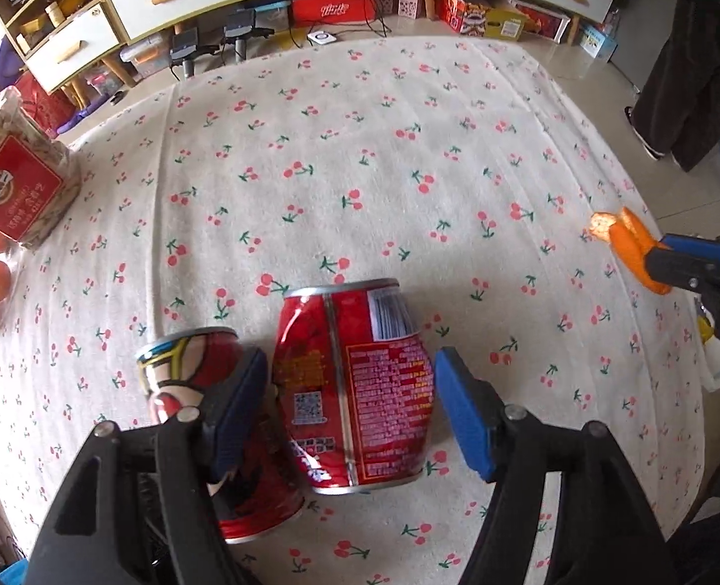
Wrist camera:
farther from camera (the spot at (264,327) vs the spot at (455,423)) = The spot at (264,327)
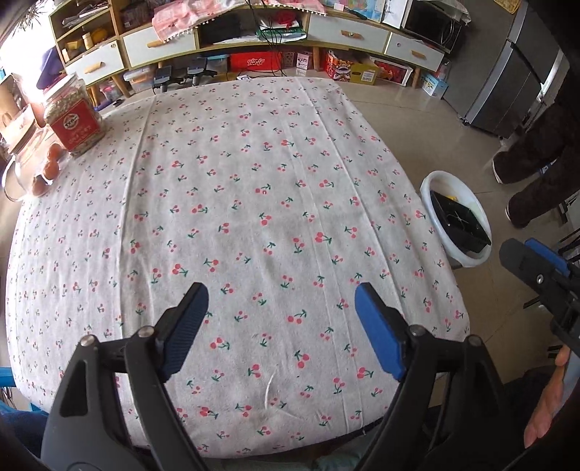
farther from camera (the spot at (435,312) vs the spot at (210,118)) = The spot at (210,118)
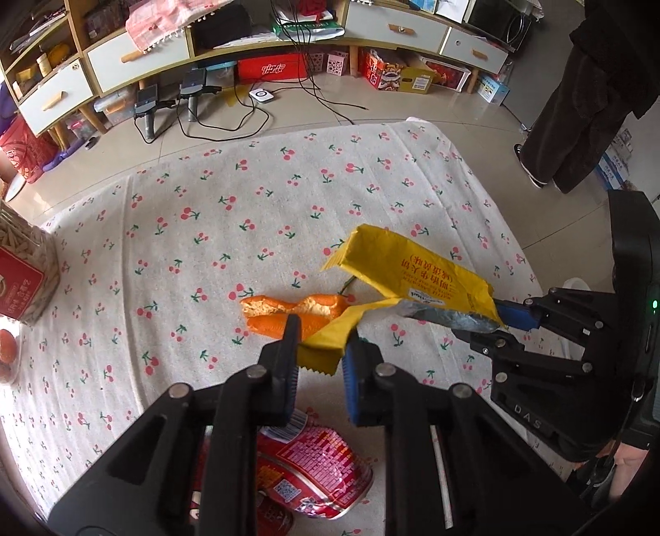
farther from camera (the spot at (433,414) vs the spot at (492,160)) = The spot at (492,160)
